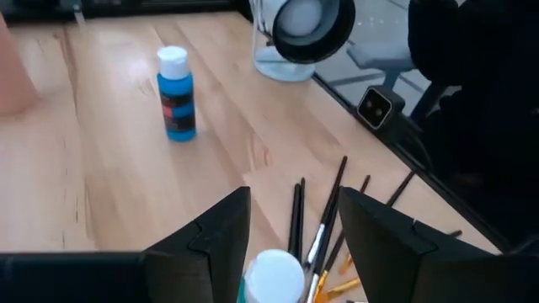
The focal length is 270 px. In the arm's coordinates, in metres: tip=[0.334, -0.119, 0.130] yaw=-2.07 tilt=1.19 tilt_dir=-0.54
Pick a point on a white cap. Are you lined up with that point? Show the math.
White cap: pixel (274, 278)
Spot straight below the gripper: (284, 244)
Gap right in the image ≈ -0.006 m
Gap up in the image ≈ -0.016 m
Image right, in the arm's axes = (cos(yaw), sin(yaw)) = (cos(-2.07), sin(-2.07)) = (-0.479, -0.878)
Image up, in the arm's axes = (-sin(yaw), cos(yaw)) = (0.878, -0.479)
Move = gap right × image right + gap up × image up = -0.006 × (-0.479, -0.878) + (-0.016) × (0.878, -0.479) = (-0.011, 0.013) m
Goal = tip + move = (0.334, -0.119) + (-0.011, 0.013) = (0.323, -0.106) m
Length of the move = √((-0.011)² + 0.013²) = 0.017 m
Lined up (within 0.02 m)? 0.017 < 0.02, so yes
